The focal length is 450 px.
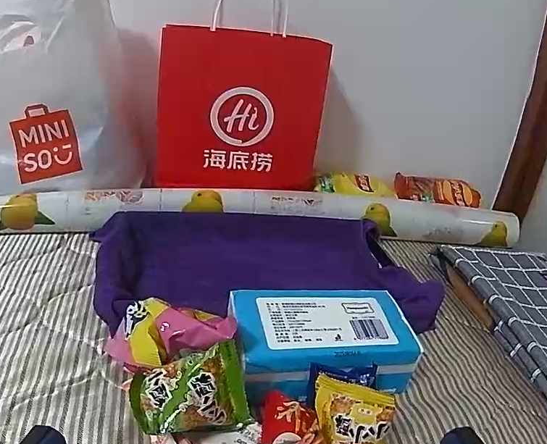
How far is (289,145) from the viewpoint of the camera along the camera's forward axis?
0.63 m

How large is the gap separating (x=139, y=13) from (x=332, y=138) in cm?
37.9

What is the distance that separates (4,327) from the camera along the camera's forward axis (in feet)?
1.23

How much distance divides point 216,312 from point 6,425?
0.23m

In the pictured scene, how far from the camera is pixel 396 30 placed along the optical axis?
68.1 centimetres

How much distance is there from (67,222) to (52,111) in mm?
147

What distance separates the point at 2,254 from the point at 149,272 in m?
0.20

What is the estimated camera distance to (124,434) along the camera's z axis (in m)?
0.29

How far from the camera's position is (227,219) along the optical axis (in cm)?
58.3

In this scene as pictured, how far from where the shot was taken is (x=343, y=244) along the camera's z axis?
59.1cm

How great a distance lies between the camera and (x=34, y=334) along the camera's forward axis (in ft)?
1.23

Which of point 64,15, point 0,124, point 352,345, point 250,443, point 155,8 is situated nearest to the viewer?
point 250,443

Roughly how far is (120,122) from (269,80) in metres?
0.20

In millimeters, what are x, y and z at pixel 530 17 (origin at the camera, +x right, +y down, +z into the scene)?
(490, -418, 693)

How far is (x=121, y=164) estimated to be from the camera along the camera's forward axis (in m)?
0.59

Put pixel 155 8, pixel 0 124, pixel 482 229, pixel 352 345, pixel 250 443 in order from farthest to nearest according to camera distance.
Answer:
pixel 482 229
pixel 155 8
pixel 0 124
pixel 352 345
pixel 250 443

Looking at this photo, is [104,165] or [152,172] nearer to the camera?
[104,165]

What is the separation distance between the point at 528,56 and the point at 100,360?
88.5cm

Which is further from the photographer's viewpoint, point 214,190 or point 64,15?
point 214,190

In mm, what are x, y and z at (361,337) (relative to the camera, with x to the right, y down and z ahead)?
(73, 93, 352)

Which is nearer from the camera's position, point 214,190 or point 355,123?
point 214,190

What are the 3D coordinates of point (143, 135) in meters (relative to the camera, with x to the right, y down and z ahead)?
(-0.201, -0.141, 0.677)

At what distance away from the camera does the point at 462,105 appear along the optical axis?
76.9 cm
